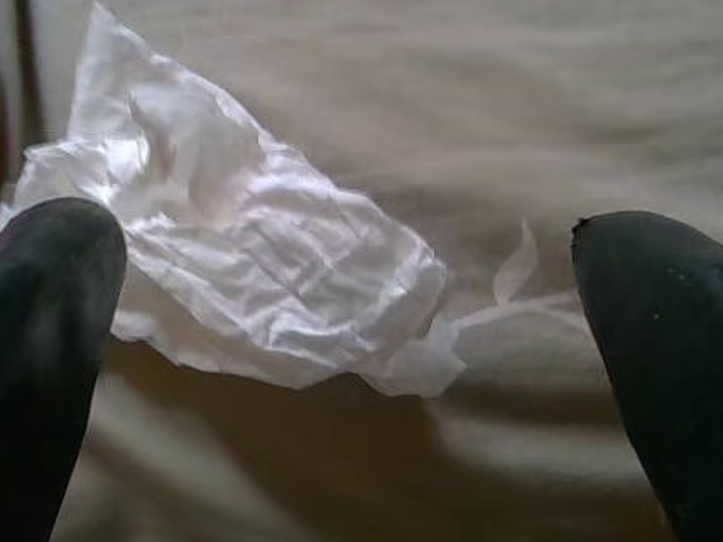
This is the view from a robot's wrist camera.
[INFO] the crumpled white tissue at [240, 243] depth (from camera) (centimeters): 14.0
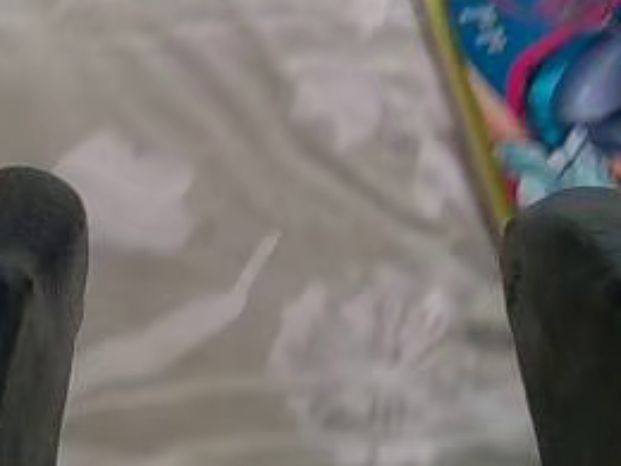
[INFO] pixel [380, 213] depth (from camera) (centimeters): 29.1
